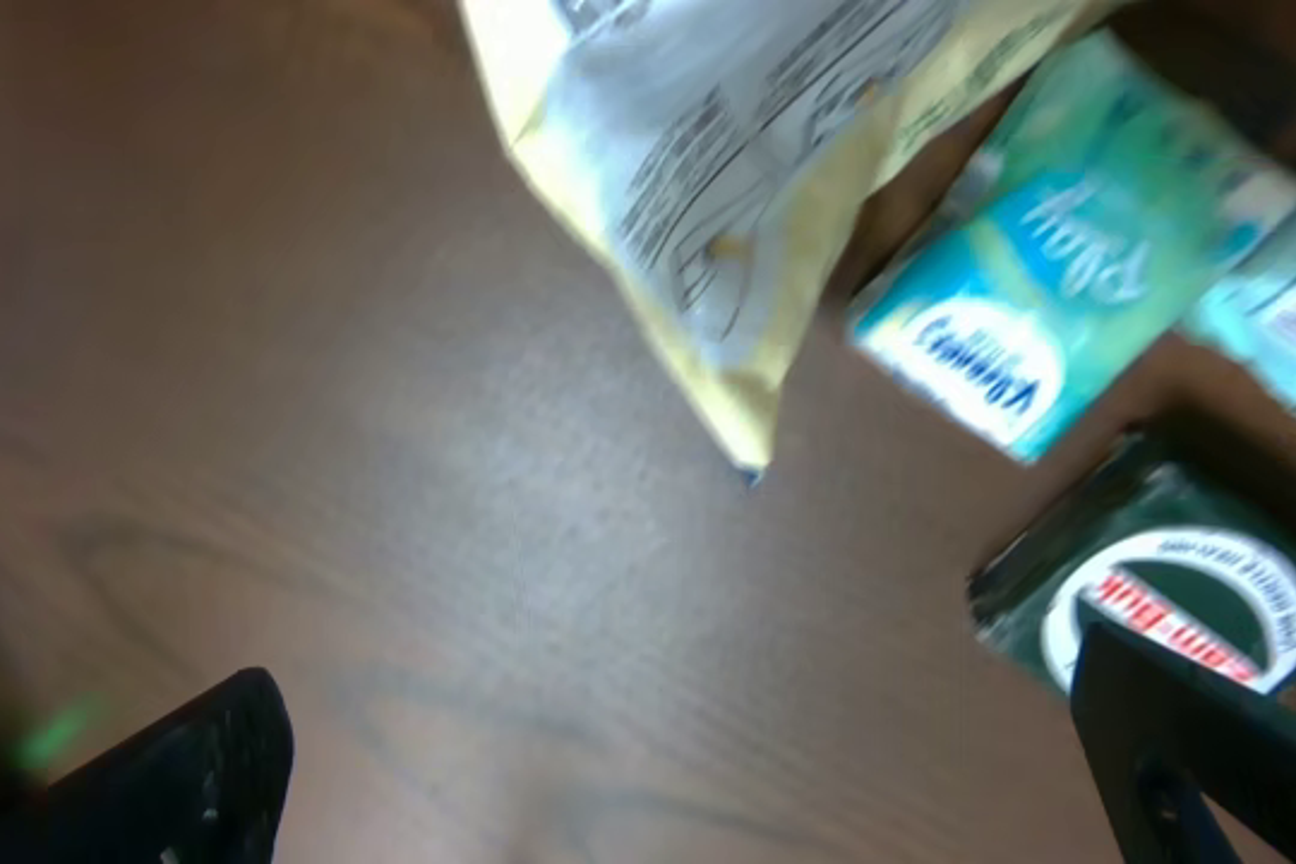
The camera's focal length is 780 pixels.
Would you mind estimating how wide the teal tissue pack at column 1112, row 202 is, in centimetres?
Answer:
Somewhere near 5.1 centimetres.
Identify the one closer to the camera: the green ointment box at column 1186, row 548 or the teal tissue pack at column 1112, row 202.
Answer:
The teal tissue pack is nearer the lens.
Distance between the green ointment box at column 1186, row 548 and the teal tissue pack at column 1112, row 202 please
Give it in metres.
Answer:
Estimated: 0.083 metres.
